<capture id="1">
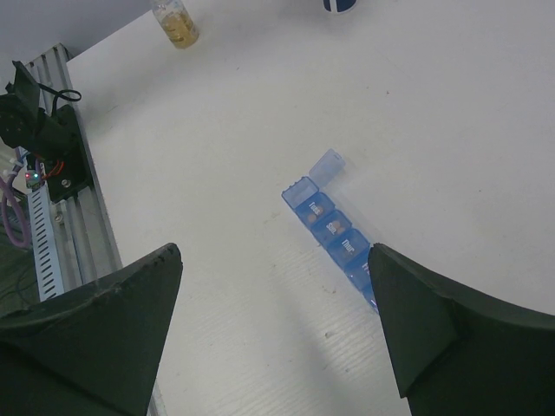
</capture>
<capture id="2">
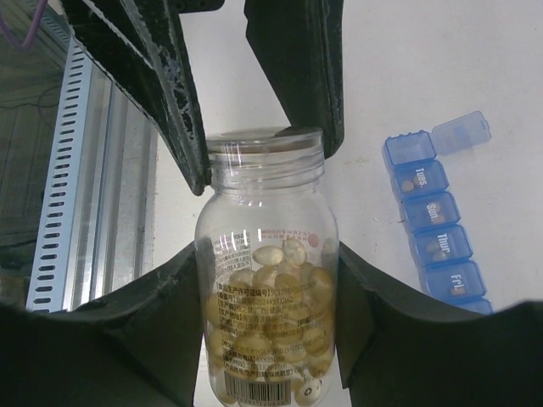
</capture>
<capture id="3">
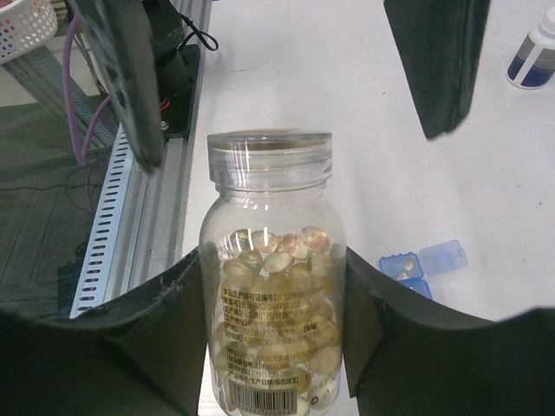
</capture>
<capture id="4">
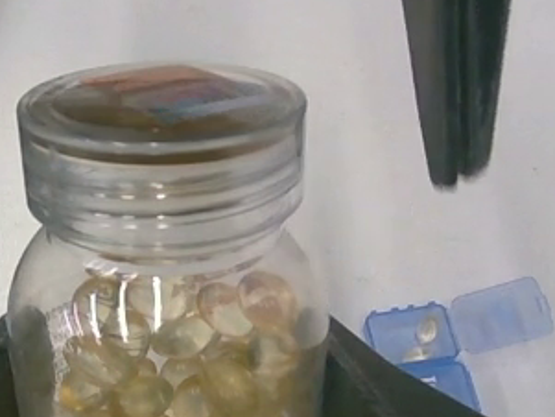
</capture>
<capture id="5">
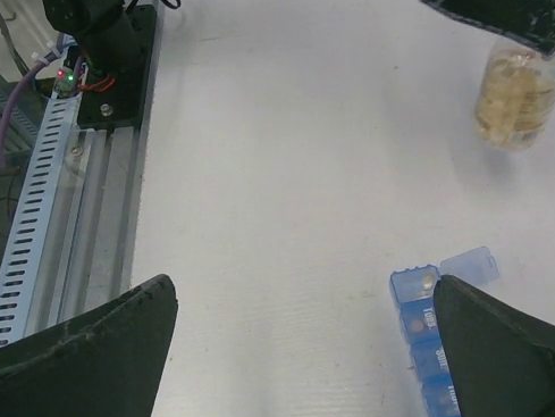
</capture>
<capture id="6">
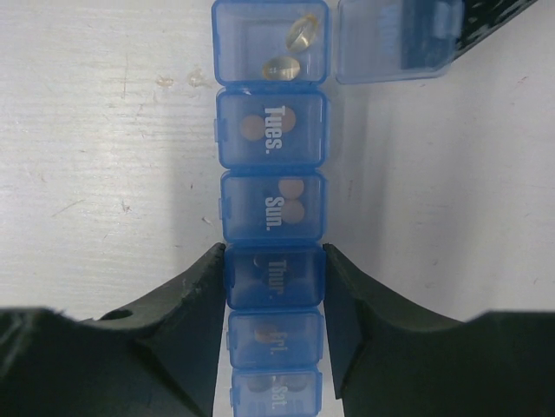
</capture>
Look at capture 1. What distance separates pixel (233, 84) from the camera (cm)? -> It's about 51.6 centimeters away.
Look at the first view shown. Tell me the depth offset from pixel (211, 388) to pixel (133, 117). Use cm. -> That's about 20.6 centimeters.
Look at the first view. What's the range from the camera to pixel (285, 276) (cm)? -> The camera is 37.1 centimeters from pixel (285, 276).
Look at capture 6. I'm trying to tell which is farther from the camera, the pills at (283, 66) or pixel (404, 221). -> Pixel (404, 221) lies farther out.
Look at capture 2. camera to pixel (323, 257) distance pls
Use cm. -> Somewhere near 10.5 centimeters.
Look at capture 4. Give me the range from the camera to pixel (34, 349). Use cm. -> Roughly 9.8 centimeters.
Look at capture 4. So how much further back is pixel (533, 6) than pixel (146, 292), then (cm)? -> Close to 38.0 centimeters.
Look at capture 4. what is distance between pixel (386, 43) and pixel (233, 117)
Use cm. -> Somewhere around 38.0 centimeters.
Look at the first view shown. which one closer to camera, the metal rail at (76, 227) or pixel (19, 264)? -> The metal rail at (76, 227), by the look of it.
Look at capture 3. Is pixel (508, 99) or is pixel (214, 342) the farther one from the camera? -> That would be pixel (508, 99).
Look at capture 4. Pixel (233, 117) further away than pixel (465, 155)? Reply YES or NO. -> NO.
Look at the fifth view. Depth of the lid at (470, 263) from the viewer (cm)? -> Looks like 32.7 centimeters.
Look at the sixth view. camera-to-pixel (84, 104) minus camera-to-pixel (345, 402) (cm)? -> I'd say 3.8 centimeters.
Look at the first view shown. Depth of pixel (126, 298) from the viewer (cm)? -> Looks like 9.7 centimeters.
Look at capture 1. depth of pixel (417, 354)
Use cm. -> 9.7 centimeters.
